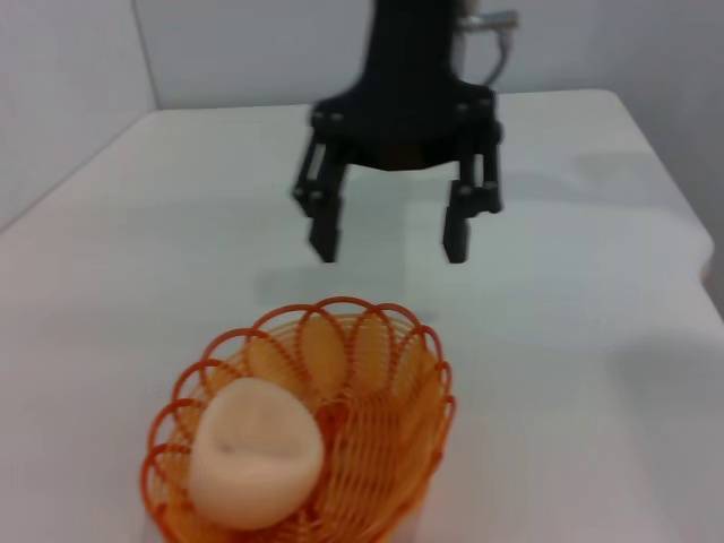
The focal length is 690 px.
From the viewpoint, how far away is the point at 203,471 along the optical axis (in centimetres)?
27.8

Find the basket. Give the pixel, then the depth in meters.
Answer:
(362, 375), 0.377 meters

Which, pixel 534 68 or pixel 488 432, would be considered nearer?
pixel 488 432

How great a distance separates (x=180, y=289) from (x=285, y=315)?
0.14 meters

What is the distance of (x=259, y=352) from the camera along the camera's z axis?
1.221ft

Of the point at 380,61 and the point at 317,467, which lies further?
the point at 380,61

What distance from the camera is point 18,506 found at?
1.123 ft

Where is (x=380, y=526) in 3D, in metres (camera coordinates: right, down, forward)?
(0.010, 0.097, 0.266)

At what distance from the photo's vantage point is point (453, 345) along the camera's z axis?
426 mm

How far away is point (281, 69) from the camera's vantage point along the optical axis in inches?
33.74

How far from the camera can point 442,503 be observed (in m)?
0.32

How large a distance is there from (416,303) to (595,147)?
12.68 inches

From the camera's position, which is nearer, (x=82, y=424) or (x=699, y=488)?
(x=699, y=488)

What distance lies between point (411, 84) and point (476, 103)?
0.04m

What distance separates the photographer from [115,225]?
2.014 ft

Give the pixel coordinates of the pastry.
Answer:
(255, 454)

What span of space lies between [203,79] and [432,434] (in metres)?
0.69

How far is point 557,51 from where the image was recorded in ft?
2.69

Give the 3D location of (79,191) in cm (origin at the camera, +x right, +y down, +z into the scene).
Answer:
(-27.2, -8.2, 68.7)
